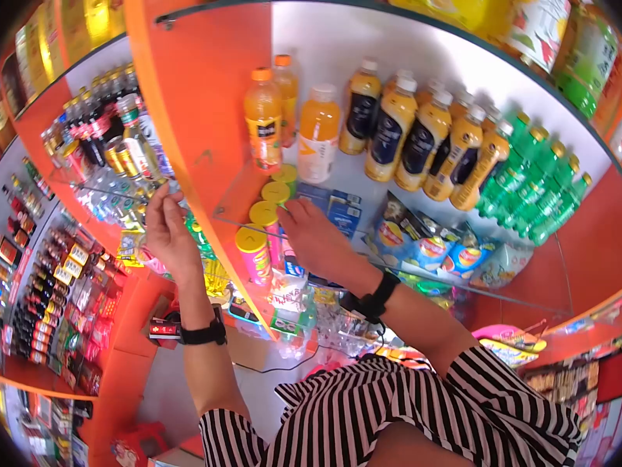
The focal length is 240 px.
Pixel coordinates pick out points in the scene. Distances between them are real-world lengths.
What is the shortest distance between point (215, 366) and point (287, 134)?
44.1 cm

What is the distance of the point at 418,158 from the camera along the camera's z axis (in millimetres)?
393

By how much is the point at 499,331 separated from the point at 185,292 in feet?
2.536

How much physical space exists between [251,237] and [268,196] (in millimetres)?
116

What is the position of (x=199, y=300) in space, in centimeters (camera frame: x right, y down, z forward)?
(-14.4, 8.6, 27.7)

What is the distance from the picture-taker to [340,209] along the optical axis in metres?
0.653

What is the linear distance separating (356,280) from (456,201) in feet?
1.001

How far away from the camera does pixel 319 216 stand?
365 millimetres

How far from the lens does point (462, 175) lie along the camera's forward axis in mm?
392

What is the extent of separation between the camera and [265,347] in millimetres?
1701

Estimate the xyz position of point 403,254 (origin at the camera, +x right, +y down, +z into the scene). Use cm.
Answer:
(26.0, 5.7, 63.5)

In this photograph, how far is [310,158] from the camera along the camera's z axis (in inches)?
15.65

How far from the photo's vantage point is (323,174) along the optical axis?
0.427 metres

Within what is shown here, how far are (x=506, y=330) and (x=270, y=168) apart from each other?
75.6 cm

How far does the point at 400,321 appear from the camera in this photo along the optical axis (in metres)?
0.287

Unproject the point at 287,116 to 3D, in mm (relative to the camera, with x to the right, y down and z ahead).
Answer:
(-49, -240, 447)

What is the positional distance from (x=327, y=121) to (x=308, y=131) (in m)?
0.035

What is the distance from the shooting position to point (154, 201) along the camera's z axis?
25.2 cm
